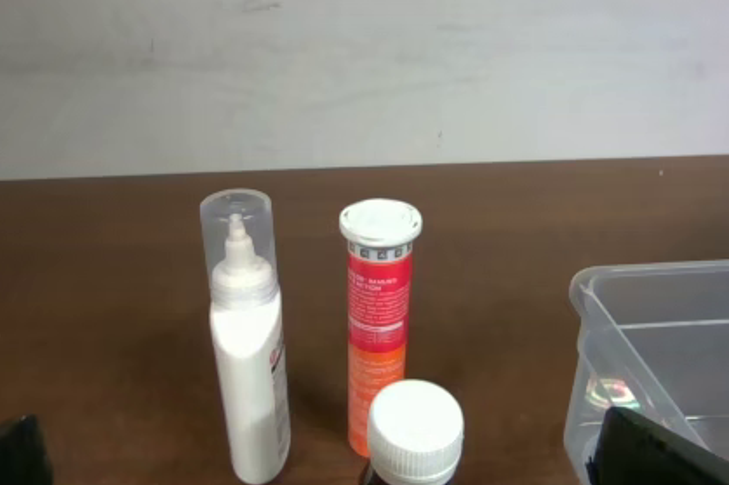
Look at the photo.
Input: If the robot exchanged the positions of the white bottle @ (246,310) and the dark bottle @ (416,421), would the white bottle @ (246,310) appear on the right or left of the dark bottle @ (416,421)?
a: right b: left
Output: a: right
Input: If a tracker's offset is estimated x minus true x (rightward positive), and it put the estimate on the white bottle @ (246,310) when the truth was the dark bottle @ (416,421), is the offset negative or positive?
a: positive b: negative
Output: b: negative
